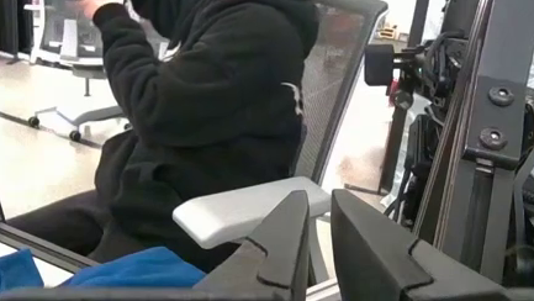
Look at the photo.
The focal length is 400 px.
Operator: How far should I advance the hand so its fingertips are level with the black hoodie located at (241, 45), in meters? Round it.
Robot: Estimated 0.43 m.
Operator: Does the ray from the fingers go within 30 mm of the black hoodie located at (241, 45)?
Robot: no
